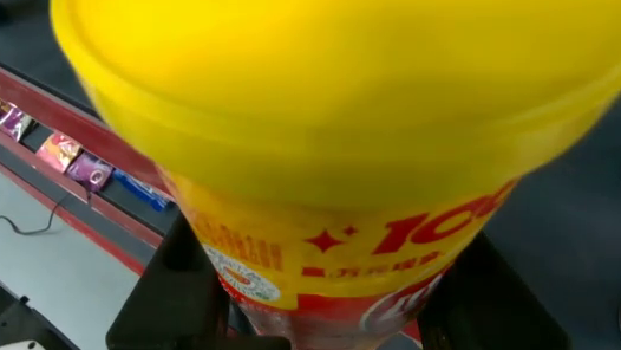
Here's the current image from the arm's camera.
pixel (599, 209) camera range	30 cm
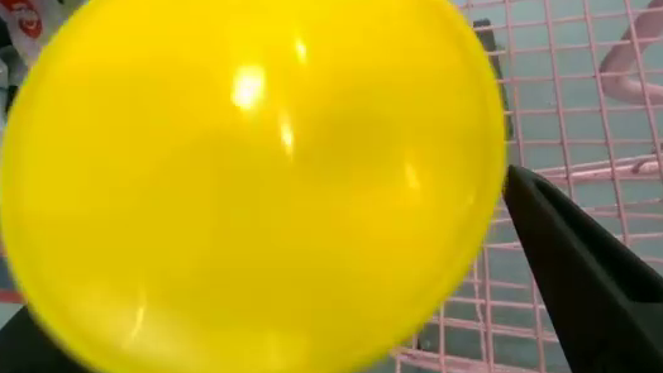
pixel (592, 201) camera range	77 cm
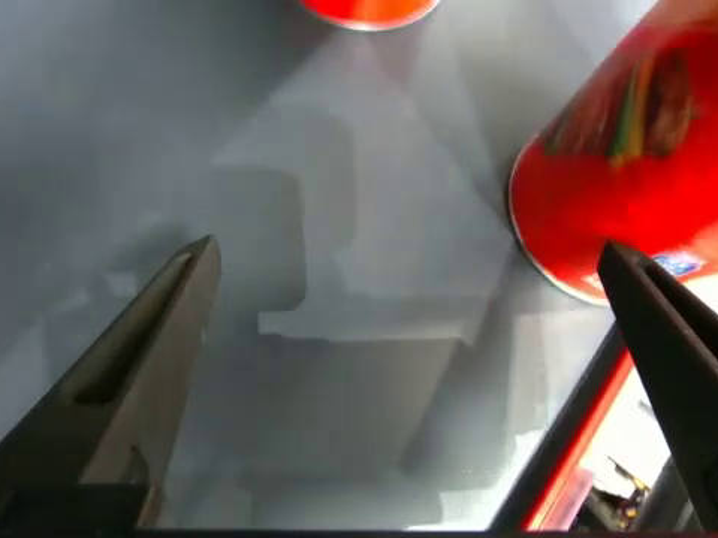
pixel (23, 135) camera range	16 cm
